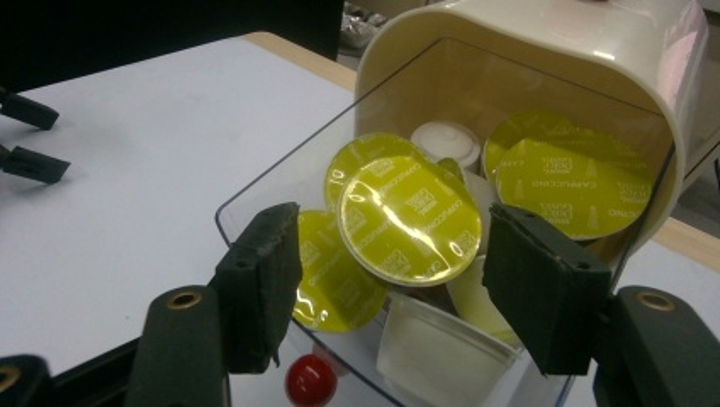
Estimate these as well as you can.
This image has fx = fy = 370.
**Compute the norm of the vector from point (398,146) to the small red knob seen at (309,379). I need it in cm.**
Approximately 9.8 cm.

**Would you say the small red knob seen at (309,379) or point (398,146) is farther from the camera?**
Point (398,146).

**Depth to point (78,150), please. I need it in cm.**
Approximately 36.6 cm.

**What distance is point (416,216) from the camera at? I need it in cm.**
Approximately 13.4 cm.

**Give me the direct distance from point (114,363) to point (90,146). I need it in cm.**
Approximately 39.7 cm.

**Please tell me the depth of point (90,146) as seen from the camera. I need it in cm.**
Approximately 37.2 cm.

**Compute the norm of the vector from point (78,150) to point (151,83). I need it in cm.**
Approximately 14.4 cm.

